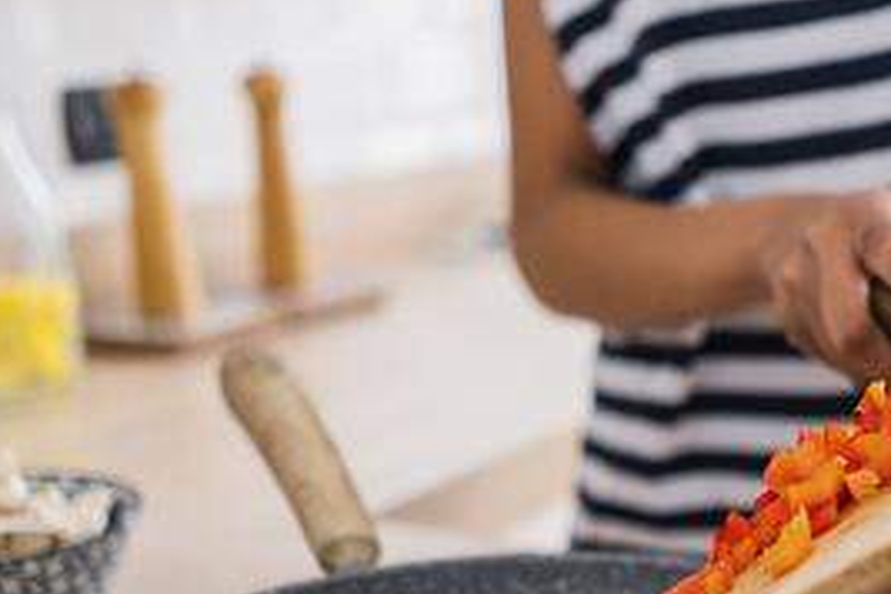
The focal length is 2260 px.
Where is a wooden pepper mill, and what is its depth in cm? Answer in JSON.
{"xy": [155, 208], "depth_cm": 166.2}
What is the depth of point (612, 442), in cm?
123.6
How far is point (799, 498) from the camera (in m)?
0.77
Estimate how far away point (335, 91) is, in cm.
196.5
